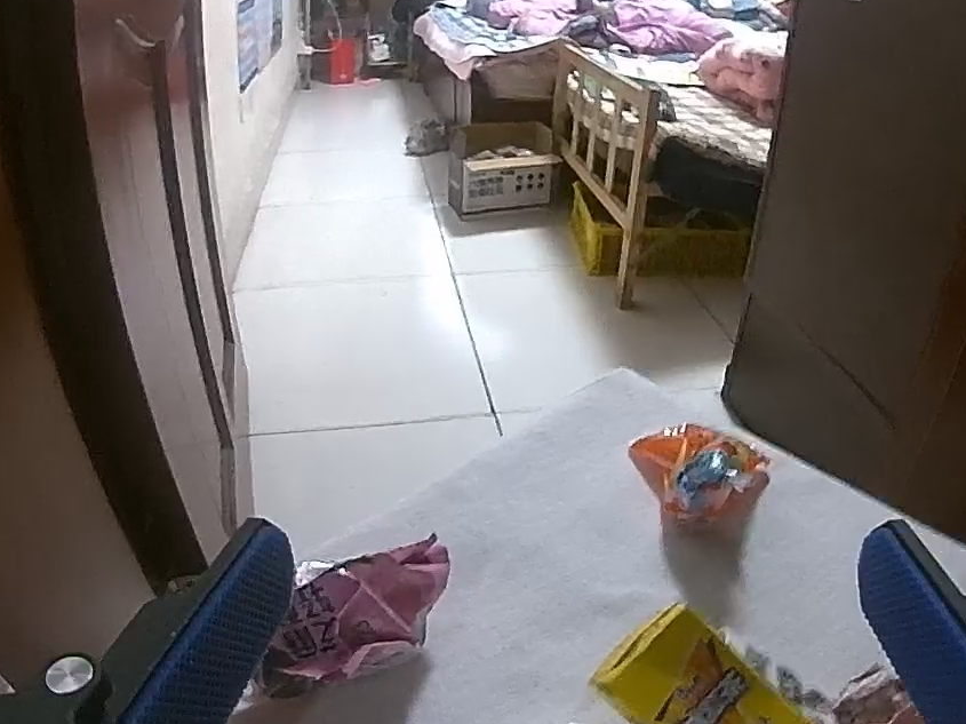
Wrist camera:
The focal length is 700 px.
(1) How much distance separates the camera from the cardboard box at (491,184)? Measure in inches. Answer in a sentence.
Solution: The estimated depth of the cardboard box at (491,184) from the camera is 84.3 in.
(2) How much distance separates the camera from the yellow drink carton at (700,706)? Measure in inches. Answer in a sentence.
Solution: The estimated depth of the yellow drink carton at (700,706) from the camera is 11.1 in.
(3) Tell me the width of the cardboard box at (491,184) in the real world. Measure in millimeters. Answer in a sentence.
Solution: Measured across, the cardboard box at (491,184) comes to 338 mm.
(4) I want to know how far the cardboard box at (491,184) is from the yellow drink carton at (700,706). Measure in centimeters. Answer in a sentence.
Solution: In the real scene, the cardboard box at (491,184) and the yellow drink carton at (700,706) are separated by 198.5 cm, point to point.
